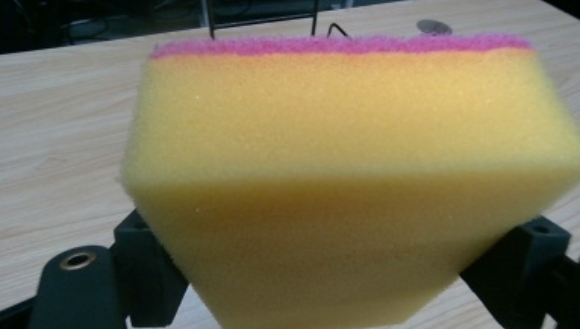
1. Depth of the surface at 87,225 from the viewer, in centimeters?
Roughly 23.1 cm from the viewpoint.
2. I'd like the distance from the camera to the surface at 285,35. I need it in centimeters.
42.0 cm, roughly.
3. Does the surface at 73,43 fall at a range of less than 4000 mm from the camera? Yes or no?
yes
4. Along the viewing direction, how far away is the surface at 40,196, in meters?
The surface at 40,196 sits about 0.244 m away.
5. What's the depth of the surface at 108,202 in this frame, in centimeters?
24.5 cm from the camera.
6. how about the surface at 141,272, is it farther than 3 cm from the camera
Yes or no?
yes
